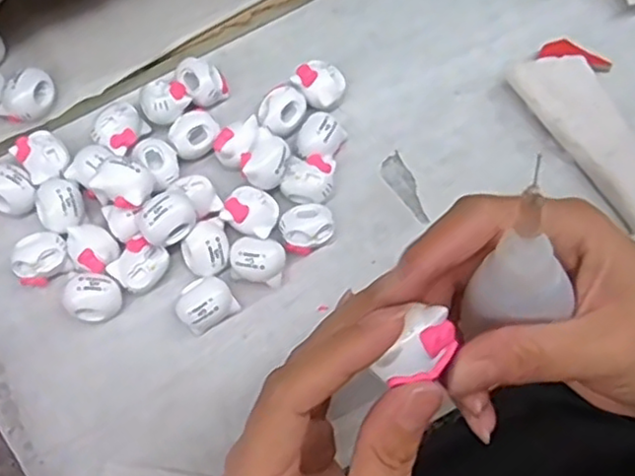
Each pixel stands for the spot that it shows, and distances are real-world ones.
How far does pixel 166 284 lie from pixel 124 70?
0.356 ft

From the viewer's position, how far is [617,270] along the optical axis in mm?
210

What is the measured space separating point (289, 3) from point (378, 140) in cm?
8.7

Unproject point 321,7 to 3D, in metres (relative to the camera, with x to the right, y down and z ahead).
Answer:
(0.001, -0.125, 0.355)

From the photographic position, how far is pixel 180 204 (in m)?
0.283

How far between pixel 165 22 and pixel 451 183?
0.167 m

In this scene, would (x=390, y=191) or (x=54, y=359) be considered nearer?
(x=54, y=359)

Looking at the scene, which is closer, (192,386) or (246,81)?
(192,386)

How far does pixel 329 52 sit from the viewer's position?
348 mm

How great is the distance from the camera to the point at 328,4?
0.355 meters

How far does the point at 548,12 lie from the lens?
36.7 cm

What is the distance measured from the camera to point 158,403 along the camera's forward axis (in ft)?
0.957

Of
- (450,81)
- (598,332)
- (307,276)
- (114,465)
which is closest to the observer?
(598,332)

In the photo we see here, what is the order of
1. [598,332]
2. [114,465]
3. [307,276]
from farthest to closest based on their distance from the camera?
[307,276] → [114,465] → [598,332]

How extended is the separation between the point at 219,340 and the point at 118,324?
0.155 feet

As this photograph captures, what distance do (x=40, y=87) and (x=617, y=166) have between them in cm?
28.3

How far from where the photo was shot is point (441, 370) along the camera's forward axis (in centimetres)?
19.2

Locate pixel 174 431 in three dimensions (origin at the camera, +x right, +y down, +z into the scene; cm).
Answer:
(-6.4, 8.5, 28.8)

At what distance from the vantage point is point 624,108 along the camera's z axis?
353mm

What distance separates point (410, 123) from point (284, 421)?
0.202 meters

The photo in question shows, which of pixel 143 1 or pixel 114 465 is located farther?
pixel 143 1

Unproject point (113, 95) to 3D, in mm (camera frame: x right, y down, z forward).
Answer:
(-102, -71, 319)

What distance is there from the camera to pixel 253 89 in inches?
13.30
